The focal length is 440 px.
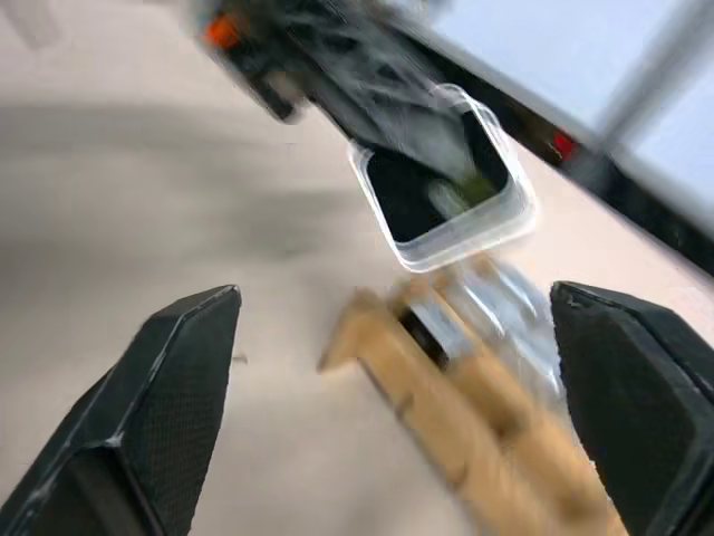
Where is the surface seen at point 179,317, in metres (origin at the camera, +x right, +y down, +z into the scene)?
(-0.029, 0.009, 0.075)

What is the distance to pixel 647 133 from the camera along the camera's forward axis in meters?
0.760

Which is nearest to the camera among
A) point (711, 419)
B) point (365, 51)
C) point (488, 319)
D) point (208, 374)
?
point (711, 419)

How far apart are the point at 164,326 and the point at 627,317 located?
7.8cm

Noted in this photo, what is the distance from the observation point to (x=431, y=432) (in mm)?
237

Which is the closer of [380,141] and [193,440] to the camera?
[193,440]

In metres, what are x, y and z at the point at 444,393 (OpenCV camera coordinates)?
(0.050, 0.068, 0.232)

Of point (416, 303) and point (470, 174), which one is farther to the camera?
point (416, 303)

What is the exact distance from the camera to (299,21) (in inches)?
5.40

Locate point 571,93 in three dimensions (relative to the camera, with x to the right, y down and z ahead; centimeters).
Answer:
(42.0, -32.6, 83.0)

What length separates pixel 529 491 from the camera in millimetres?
201

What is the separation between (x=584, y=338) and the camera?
0.084 m

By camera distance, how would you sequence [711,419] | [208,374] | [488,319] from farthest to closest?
[488,319], [208,374], [711,419]

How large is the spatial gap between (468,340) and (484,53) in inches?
33.01

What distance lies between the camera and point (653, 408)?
0.064 metres

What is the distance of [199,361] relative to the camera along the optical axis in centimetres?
7.8

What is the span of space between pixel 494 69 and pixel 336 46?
0.899 m

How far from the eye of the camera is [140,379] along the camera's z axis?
0.205ft

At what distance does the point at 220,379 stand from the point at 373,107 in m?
0.090

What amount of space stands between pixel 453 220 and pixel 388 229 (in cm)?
2.2

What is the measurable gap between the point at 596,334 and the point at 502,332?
0.192 meters

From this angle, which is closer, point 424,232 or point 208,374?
point 208,374

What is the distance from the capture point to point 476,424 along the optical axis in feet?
0.723
